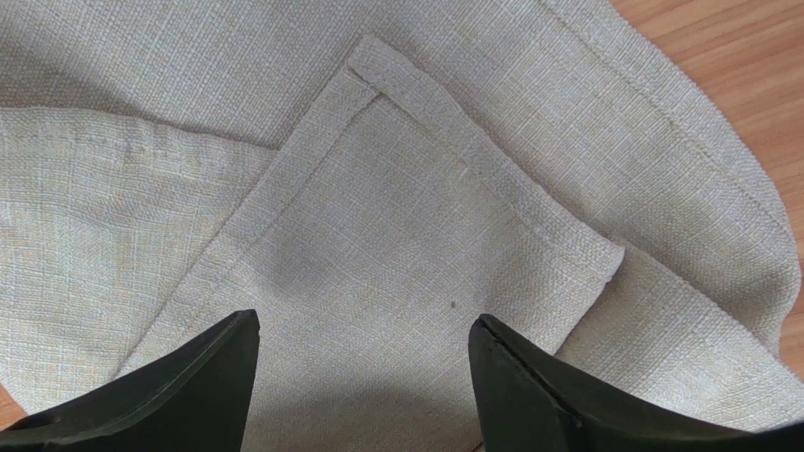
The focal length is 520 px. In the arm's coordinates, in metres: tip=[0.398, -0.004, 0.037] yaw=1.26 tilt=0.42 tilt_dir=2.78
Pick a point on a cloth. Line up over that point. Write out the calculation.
Cloth: at (511, 176)
Going straight down, the gripper lands at: (360, 287)
Offset right in the image ~ 0.045 m
Offset up in the image ~ 0.037 m
Image right, in the arm's axes = (cos(yaw), sin(yaw)) = (cos(1.26), sin(1.26)) = (0.306, 0.952)
Image up, in the arm's axes = (-sin(yaw), cos(yaw)) = (-0.952, 0.306)
Move = offset right * image right + offset up * image up = 0.045 * (0.306, 0.952) + 0.037 * (-0.952, 0.306) = (-0.021, 0.054) m
New position = tip + move = (0.398, -0.004) + (-0.021, 0.054) = (0.377, 0.050) m
Length of the move = sqrt((-0.021)**2 + 0.054**2) = 0.058 m
Lined up before the move (within 0.02 m)? 0.058 >= 0.02, so no
